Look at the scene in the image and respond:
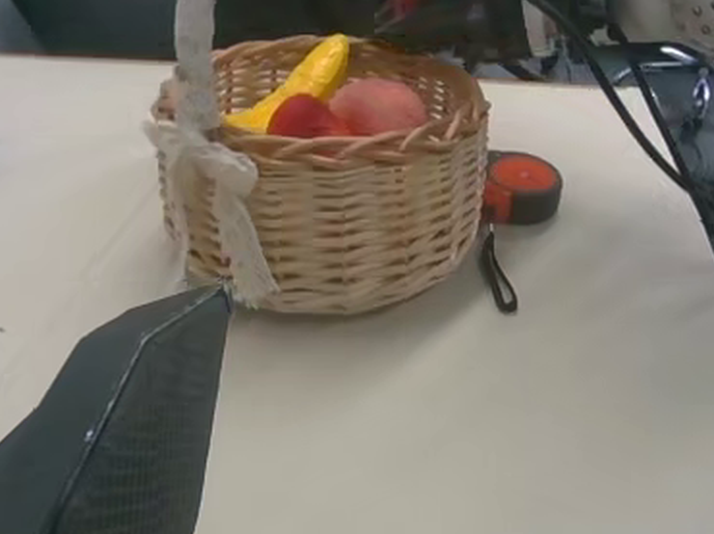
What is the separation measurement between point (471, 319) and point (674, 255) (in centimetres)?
14.9

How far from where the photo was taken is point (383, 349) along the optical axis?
0.413m

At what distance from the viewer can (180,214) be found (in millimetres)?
410

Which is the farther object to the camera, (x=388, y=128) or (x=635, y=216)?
(x=635, y=216)

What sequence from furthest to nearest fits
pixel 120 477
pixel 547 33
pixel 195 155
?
pixel 547 33, pixel 195 155, pixel 120 477

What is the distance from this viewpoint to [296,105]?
1.371 ft

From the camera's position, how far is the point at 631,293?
0.447 meters

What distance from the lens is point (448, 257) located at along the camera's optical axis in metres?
0.439

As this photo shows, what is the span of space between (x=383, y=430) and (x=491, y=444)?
2.02 inches

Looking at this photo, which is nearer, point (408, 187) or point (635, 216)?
point (408, 187)

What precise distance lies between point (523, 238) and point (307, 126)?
172mm

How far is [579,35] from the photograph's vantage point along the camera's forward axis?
0.433 m

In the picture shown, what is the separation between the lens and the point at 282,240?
0.388 m

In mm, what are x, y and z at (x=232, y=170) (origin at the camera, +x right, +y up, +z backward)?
(-57, 44, -353)

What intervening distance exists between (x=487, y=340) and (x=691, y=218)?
200 mm

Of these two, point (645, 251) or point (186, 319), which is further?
point (645, 251)

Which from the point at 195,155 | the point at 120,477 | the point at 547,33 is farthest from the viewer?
the point at 547,33

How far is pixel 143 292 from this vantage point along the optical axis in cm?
47.4

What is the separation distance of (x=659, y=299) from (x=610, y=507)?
0.520ft

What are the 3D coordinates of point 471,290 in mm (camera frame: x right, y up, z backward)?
(68, -14, -456)

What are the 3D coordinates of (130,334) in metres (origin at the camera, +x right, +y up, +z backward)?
(-0.023, -0.007, -0.078)

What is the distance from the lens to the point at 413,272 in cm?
42.4

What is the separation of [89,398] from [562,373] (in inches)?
13.93
